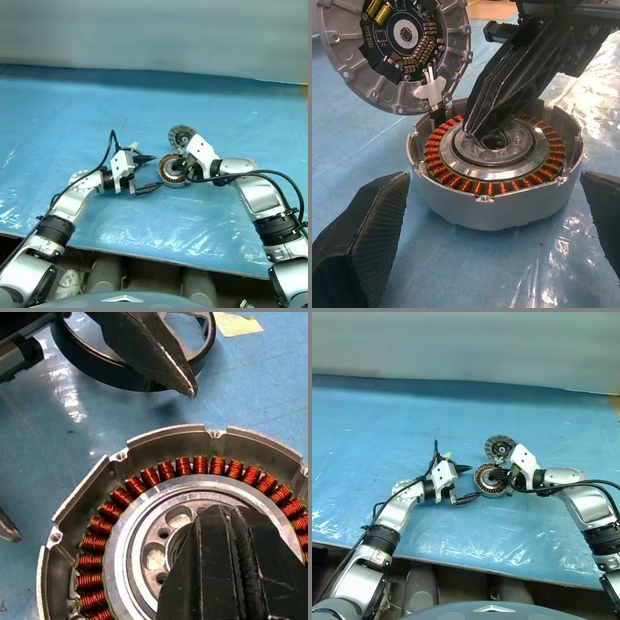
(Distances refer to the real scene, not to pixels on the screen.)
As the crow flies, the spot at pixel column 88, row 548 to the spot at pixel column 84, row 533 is 0.6 cm.
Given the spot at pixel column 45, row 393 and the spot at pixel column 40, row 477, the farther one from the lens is the spot at pixel column 45, row 393.
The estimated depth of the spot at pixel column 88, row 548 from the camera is 11.5 cm.
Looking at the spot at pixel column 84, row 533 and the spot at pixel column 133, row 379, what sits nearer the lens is the spot at pixel column 84, row 533.
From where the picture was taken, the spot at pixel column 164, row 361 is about 13.0 cm away.
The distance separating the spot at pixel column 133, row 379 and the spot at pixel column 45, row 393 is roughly 5.0 cm.
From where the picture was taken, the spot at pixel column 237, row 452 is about 12.5 cm away.
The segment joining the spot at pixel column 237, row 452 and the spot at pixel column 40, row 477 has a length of 8.9 cm.
